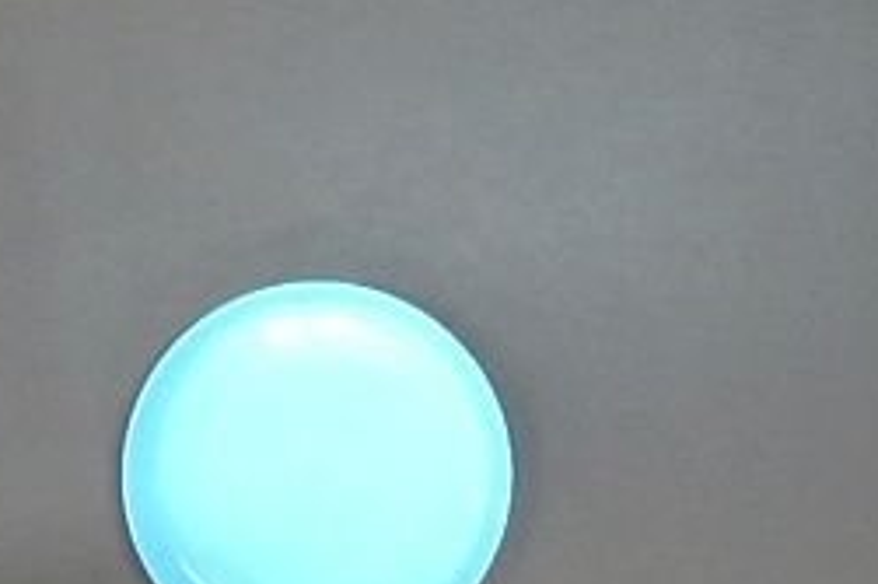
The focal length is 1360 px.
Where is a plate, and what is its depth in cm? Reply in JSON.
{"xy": [323, 477], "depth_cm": 65.9}
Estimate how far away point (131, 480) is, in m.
0.644
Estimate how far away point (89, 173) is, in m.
0.644
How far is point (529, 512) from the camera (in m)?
0.665
